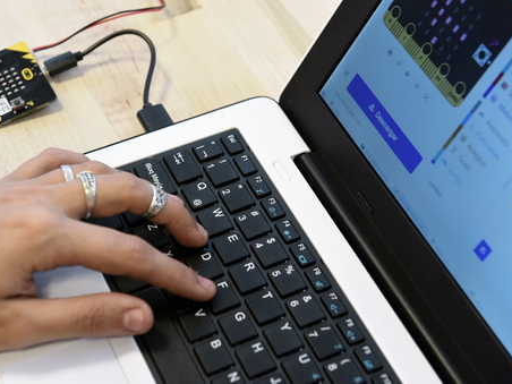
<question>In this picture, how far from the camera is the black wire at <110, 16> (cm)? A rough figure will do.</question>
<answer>about 61 cm</answer>
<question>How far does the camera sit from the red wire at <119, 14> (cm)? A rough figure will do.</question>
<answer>about 61 cm</answer>
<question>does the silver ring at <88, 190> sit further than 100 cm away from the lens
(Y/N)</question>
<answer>N</answer>
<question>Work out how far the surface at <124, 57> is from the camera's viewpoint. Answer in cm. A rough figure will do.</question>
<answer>about 60 cm</answer>
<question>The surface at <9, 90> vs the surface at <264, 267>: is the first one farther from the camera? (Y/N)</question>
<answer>Y</answer>
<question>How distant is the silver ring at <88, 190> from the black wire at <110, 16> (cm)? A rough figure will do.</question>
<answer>about 17 cm</answer>
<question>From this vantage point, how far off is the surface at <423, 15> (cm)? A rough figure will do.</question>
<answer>about 48 cm</answer>
